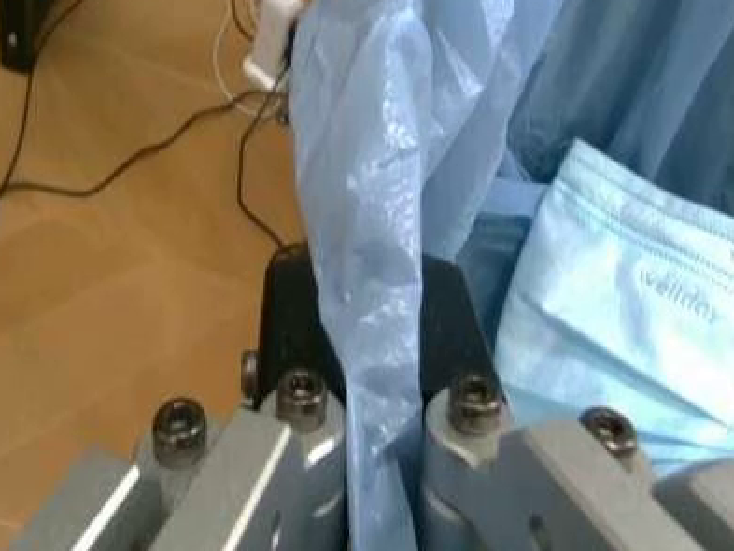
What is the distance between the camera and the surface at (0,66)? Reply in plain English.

I'd say 107.4 centimeters.

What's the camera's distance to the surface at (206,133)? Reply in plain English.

It's about 119.0 centimeters away.

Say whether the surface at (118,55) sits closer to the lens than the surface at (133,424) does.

no

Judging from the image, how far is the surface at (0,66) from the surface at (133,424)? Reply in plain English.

About 63.0 centimeters apart.

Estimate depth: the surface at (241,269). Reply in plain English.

About 105.3 centimeters from the camera.

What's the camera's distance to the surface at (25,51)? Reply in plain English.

Looks like 105.4 centimeters.

